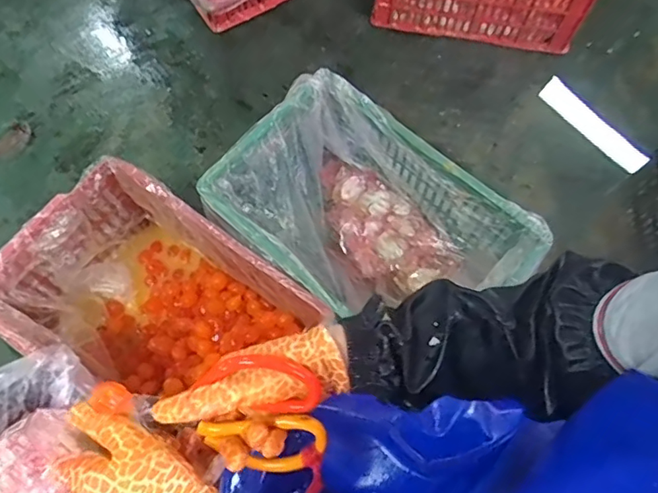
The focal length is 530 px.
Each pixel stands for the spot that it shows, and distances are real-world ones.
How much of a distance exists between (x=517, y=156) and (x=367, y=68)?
0.39 meters

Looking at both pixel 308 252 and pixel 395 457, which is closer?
pixel 395 457

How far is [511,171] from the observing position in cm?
105.3

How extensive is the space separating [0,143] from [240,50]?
0.54 metres

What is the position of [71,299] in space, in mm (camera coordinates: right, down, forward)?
(-436, 90, 895)

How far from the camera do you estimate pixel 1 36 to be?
1164mm

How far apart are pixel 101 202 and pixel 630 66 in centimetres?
100.7

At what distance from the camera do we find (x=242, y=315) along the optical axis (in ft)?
2.96

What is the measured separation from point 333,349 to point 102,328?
65.3cm

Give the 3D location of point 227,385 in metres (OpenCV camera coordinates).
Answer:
(-0.076, 0.104, 0.396)

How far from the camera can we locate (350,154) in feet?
3.20

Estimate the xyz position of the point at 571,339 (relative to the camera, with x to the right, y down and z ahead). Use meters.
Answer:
(0.171, 0.066, 0.373)

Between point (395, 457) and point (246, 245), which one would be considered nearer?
point (395, 457)

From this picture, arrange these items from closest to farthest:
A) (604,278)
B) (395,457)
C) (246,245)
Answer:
(604,278)
(395,457)
(246,245)

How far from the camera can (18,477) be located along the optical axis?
36.3 centimetres

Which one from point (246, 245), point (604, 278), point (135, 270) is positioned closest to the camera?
point (604, 278)

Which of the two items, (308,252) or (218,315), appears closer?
(308,252)

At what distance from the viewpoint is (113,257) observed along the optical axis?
38.76 inches

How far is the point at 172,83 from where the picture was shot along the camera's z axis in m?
1.15

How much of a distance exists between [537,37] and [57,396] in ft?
3.46

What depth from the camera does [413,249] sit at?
3.120 ft

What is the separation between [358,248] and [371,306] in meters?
0.53

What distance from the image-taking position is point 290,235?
2.717ft
